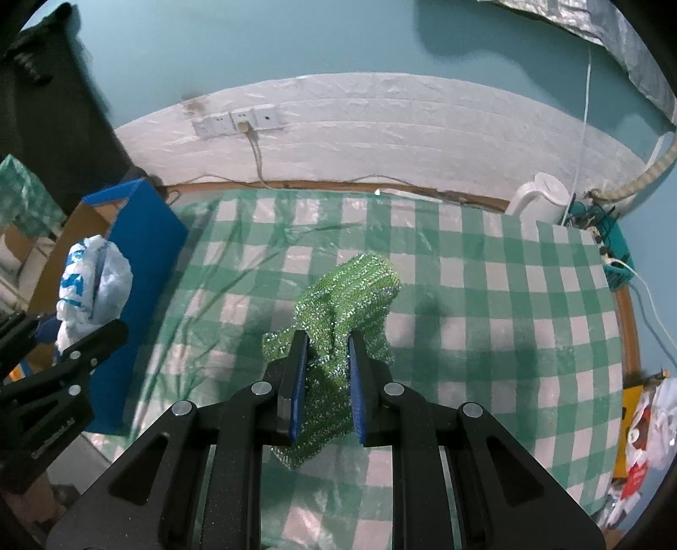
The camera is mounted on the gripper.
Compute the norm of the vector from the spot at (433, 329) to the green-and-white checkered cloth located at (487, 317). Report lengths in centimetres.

approximately 6.6 cm

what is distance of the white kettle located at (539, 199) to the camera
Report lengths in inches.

approximately 18.7 in

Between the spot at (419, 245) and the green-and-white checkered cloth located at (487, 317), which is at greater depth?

the spot at (419, 245)

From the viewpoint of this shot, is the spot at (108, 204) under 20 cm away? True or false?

false

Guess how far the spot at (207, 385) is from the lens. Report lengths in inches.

approximately 9.1 in

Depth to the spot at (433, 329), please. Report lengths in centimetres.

approximately 24.6 cm

